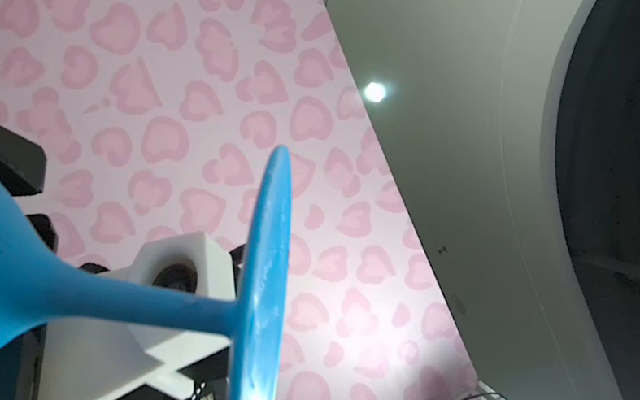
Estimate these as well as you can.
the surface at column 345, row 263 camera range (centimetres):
91
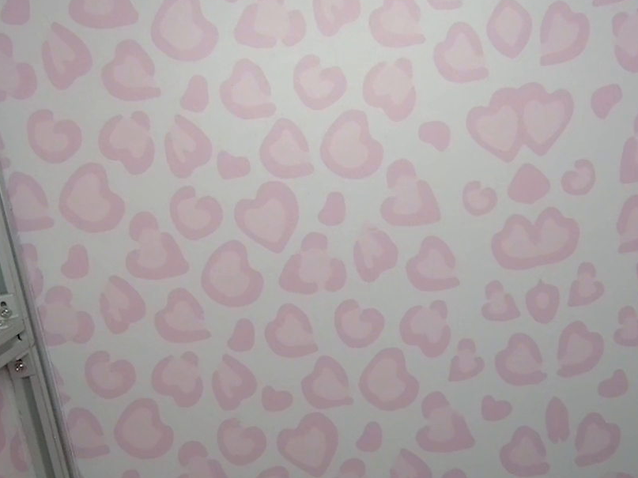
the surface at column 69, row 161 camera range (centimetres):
59
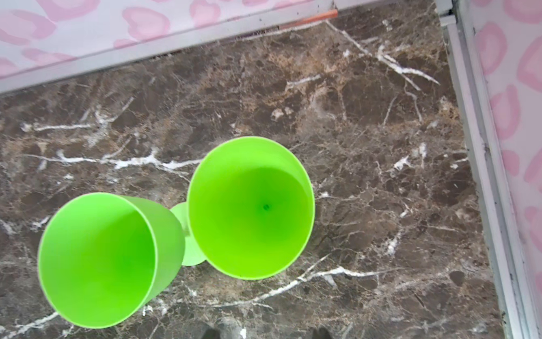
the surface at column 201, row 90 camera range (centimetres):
36
